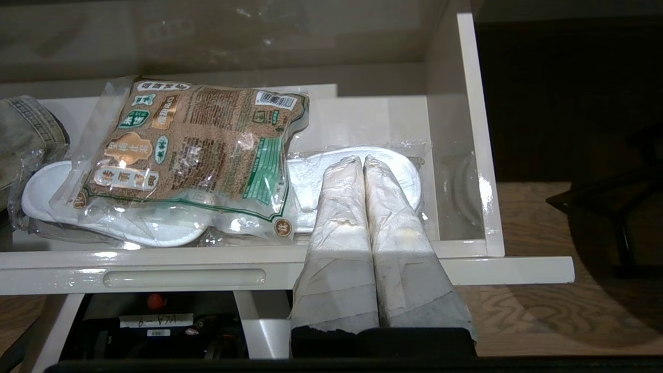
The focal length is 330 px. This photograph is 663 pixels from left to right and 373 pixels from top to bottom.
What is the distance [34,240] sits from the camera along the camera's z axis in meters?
0.447

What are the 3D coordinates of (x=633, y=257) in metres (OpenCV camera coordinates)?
(0.748, 0.168, 0.818)

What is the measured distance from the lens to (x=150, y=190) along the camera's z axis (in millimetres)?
420

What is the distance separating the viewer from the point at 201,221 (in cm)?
41.0

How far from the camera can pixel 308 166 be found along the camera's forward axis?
0.442 meters

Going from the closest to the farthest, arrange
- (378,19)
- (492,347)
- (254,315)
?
1. (378,19)
2. (254,315)
3. (492,347)

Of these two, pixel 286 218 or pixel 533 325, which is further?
pixel 533 325

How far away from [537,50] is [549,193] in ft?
1.351

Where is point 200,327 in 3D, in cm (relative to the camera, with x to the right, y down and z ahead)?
(-22.9, 23.6, 56.7)

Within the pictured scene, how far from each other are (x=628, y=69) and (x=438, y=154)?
0.860 metres

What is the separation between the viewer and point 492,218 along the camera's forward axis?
1.017ft

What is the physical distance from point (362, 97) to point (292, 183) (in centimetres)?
17.2

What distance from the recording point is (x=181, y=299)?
1.876ft

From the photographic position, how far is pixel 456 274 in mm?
305

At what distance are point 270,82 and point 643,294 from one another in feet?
3.367

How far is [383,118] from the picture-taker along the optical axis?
48.5cm

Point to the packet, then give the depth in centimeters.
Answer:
(191, 140), 43.2 centimeters

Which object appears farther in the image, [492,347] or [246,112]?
[492,347]
